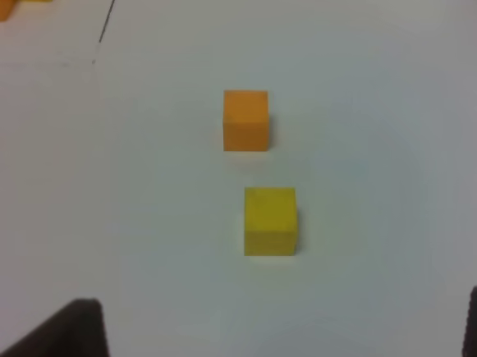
Operator: Forward gap along the gripper's pointing direction between gripper tips and the orange block at (247, 116)?
Robot: 340 mm
Operator: Robot self-check: advance 100 mm in gripper direction; still short of the yellow cube at (271, 210)? Answer yes or no.
Robot: Yes
Operator: Give me the side offset to the orange block at (247, 116), measured from the fingertips.
Robot: Left by 7 mm
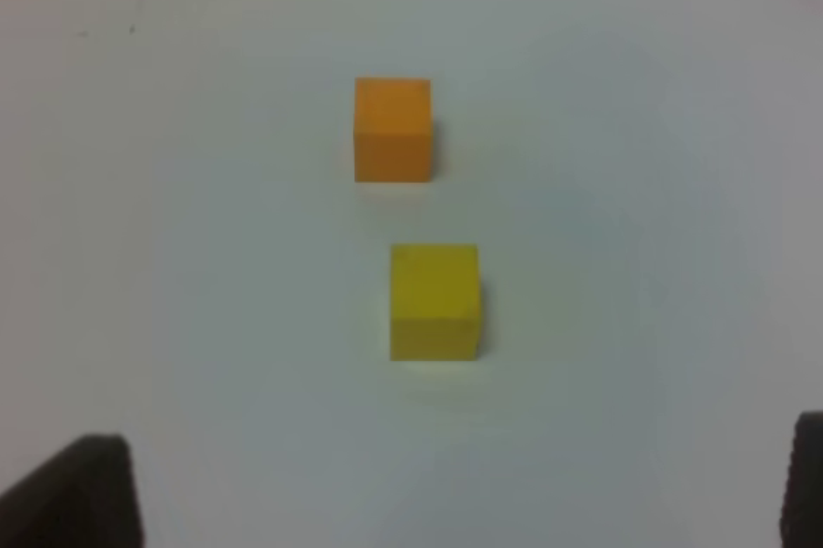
Operator: Forward gap along the gripper's pointing direction between gripper tips and the orange block at (391, 118)?
Robot: 343 mm
Operator: Robot self-check: advance 520 mm in gripper direction; still short of the yellow cube at (436, 291)? Answer yes or no.
Robot: No
Operator: Give me the side offset to the orange block at (391, 118), measured from the fingertips.
Robot: Left by 10 mm
